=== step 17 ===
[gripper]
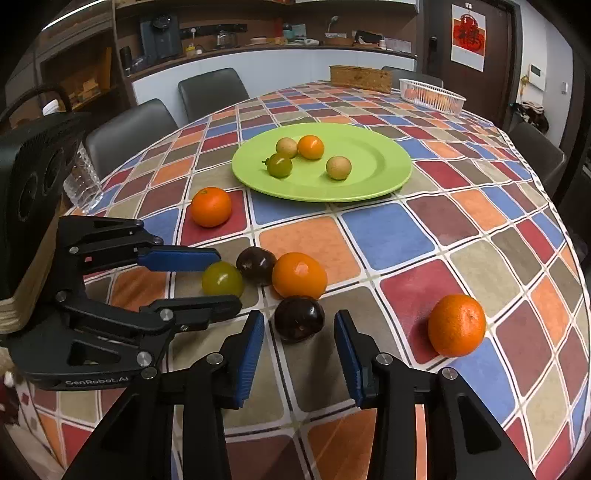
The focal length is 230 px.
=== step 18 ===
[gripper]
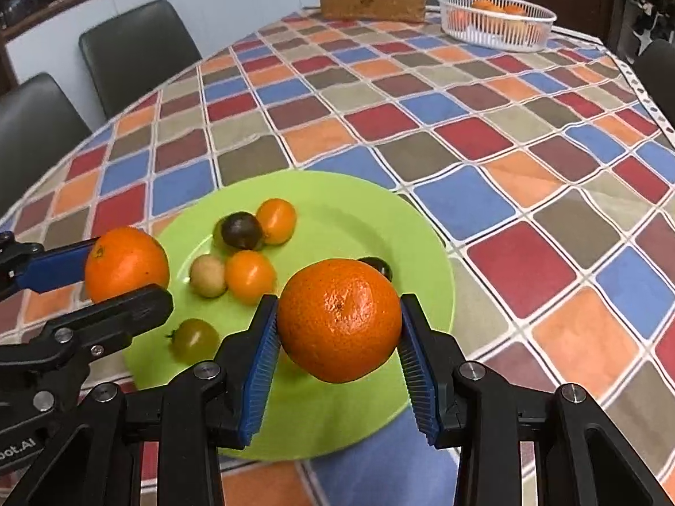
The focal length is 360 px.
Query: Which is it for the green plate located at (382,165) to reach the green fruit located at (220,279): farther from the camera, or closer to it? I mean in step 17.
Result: Closer.
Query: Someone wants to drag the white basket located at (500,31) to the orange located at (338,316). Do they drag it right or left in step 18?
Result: Left.
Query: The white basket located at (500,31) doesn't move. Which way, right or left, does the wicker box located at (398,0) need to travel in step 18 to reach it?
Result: Right.
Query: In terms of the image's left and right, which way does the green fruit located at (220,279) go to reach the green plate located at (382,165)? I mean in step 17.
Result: Right.
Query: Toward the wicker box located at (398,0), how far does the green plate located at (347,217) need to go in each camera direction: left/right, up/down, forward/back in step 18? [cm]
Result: 13.2 cm right, 49.1 cm up and 44.9 cm forward.
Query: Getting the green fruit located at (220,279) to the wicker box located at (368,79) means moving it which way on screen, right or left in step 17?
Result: Right.
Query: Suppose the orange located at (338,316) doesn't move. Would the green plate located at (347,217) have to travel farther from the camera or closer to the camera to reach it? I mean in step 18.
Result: Closer.
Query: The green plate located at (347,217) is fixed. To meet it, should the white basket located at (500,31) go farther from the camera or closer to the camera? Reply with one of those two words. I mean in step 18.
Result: Closer.
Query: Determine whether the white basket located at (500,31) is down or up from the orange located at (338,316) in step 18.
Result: Up.
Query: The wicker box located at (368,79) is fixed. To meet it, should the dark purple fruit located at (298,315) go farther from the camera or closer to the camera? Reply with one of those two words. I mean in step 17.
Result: Farther.
